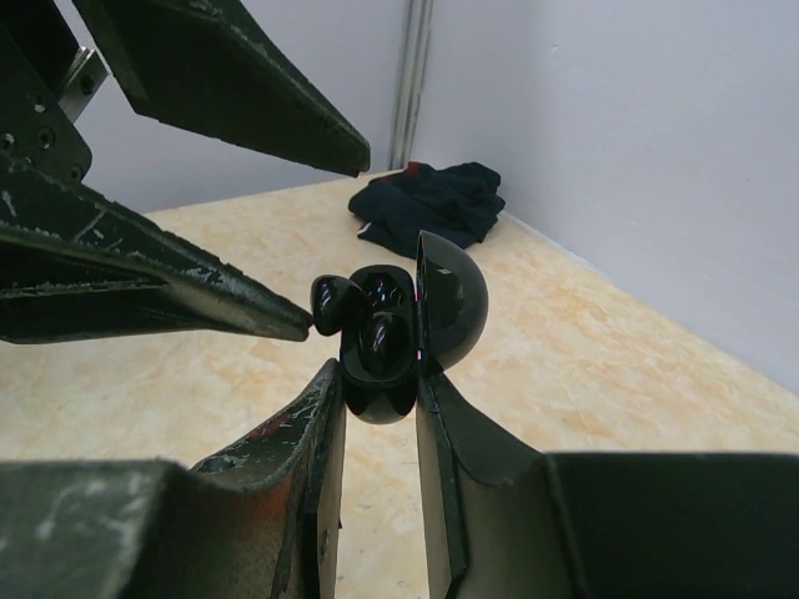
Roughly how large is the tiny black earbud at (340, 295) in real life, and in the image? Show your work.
Actual size: about 1.5 cm
Opposite edges: (340, 276), (340, 331)
Apparent size = 331 - 276 = 55 px
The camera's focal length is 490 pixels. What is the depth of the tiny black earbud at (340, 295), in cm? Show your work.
Depth = focal length * actual size / apparent size = 490 * 1.5 / 55 = 13.4 cm
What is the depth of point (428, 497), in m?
0.112
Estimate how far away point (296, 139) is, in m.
0.144
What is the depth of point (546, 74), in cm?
67.2
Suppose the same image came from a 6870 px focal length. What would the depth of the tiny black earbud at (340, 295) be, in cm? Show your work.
Depth = focal length * actual size / apparent size = 6870 * 1.5 / 55 = 187.4 cm
